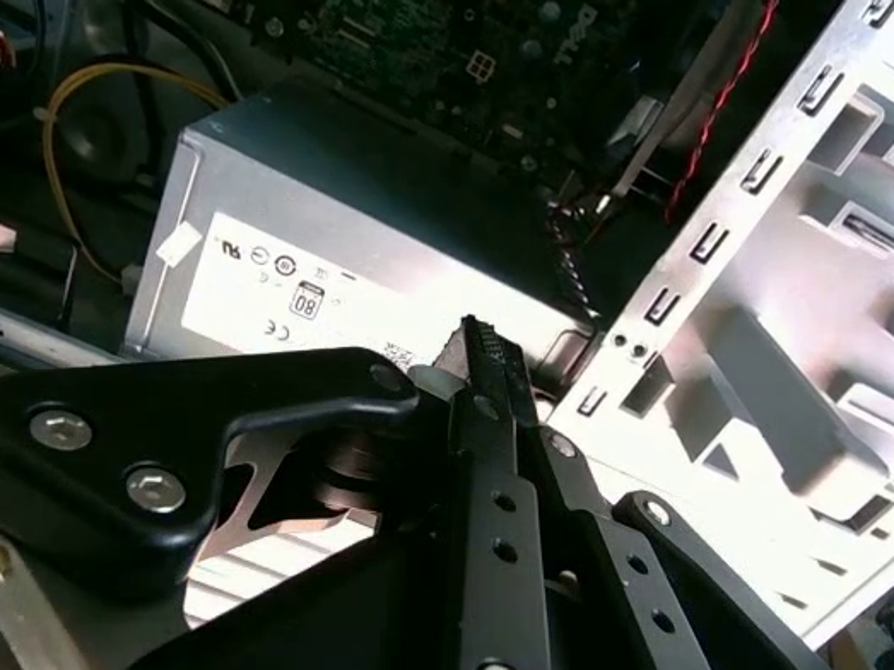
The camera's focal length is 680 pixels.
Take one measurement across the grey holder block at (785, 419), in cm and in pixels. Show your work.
True size ≈ 3.0 cm
Opposite edges: (765, 438), (817, 392)
Size in pixels = √((817 − 765)² + (438 − 392)²) = 69 px
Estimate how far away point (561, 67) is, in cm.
30.5
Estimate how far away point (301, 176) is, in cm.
20.2
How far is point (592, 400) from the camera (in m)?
0.218
